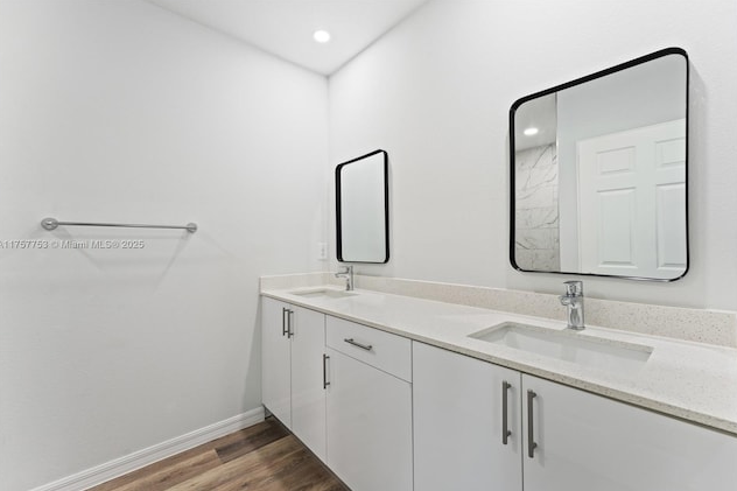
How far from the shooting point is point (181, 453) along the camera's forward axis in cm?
188

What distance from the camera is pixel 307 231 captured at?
2.47m

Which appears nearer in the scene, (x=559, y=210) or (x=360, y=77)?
(x=559, y=210)

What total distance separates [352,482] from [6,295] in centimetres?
172

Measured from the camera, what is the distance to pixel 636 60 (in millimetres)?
1123

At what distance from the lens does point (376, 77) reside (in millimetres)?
2168

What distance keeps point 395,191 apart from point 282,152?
903 millimetres

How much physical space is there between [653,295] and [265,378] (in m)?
2.06

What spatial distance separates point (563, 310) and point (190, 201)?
1997 mm

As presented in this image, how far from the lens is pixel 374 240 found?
7.11 feet

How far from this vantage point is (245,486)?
160 centimetres

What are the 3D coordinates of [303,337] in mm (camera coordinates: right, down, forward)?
(-343, 487, 1755)

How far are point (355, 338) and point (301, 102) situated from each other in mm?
1853

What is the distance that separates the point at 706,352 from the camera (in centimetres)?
94

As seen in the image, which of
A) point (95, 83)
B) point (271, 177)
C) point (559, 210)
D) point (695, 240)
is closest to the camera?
point (695, 240)

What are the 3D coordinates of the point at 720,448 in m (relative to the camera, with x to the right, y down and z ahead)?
(0.64, 0.37, 0.61)

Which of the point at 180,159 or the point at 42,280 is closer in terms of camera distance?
the point at 42,280

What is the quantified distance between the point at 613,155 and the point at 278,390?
2029 millimetres

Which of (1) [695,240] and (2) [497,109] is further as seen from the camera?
(2) [497,109]

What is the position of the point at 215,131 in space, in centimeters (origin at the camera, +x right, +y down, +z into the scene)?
(-95, -71, 206)

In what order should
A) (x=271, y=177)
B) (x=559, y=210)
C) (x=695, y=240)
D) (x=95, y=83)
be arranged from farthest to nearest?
(x=271, y=177), (x=95, y=83), (x=559, y=210), (x=695, y=240)

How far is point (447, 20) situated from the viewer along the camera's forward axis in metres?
1.73

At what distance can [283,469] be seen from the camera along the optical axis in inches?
67.9
